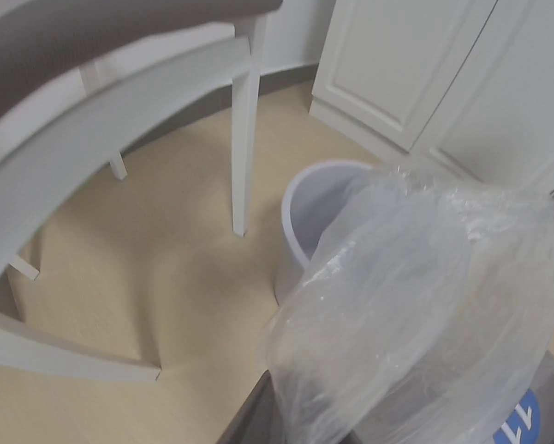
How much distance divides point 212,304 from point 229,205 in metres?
0.242

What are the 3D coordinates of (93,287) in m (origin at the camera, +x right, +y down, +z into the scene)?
(-0.374, 0.123, 0.402)

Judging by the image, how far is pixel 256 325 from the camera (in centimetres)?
41.2

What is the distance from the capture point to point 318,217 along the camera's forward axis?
1.344 ft

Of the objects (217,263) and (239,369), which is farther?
(217,263)

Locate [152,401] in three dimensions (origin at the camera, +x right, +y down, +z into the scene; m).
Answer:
(-0.212, 0.292, 0.306)

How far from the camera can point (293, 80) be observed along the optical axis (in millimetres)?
998

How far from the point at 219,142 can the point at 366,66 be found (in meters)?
0.499

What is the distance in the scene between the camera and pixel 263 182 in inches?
24.79

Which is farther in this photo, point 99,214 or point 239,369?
point 99,214

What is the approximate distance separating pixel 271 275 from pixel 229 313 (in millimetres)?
115

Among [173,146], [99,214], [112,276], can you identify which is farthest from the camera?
[173,146]

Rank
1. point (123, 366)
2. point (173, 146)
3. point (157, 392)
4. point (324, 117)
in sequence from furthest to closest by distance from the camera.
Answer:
point (324, 117)
point (173, 146)
point (157, 392)
point (123, 366)

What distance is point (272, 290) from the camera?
460mm

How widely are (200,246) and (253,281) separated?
0.136m

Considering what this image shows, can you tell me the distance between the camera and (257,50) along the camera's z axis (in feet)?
0.779

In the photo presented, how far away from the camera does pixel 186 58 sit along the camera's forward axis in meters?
0.158

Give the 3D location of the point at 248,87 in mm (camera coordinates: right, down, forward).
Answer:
(-34, -162, 268)

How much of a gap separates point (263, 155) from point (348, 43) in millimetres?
436

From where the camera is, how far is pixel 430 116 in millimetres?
580

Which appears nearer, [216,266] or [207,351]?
[207,351]

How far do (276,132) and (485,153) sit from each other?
0.636 m

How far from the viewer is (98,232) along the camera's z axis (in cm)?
47.6
